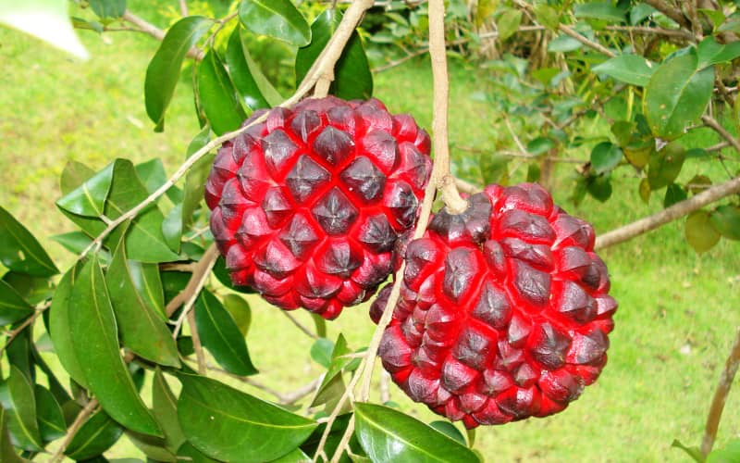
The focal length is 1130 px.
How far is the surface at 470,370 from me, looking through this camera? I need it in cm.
Roughly 47.6 cm from the viewpoint.
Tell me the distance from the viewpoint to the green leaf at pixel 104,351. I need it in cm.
I'd say 54.7 cm.
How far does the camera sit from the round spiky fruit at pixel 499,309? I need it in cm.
Roughly 46.6 cm from the viewpoint.
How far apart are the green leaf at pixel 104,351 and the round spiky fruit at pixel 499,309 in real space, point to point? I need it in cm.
About 20.1 cm apart.
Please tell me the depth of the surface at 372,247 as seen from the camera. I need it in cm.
About 50.7 cm.
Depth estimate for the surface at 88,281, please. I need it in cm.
The depth is 56.5 cm.
